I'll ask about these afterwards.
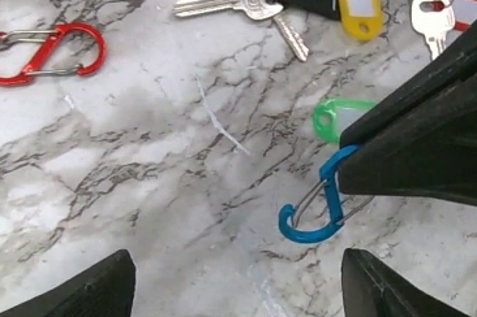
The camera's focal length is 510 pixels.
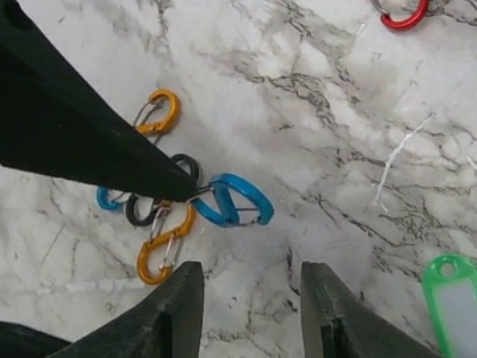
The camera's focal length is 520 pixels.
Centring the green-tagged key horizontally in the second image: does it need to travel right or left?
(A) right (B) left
B
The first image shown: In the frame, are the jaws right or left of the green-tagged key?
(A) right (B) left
B
